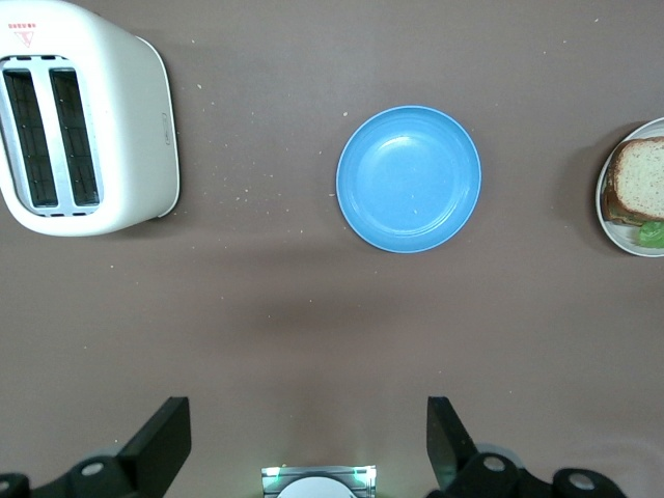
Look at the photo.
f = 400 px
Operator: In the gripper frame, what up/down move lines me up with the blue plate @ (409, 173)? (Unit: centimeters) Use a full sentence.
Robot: The gripper's vertical error to the blue plate @ (409, 173), expressed in its own frame, is 13.8 centimetres up.
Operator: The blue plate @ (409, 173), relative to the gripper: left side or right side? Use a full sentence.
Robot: Aligning the TCP with the blue plate requires a shift to the right.
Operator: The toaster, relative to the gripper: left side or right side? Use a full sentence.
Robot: Aligning the TCP with the toaster requires a shift to the left.
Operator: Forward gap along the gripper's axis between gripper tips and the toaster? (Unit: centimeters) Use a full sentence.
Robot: Only counting the approach direction, the toaster is forward of the fingertip plane by 28.0 centimetres.
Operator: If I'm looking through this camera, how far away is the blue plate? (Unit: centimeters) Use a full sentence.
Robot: From the viewpoint of this photo, the blue plate is 56.1 centimetres away.
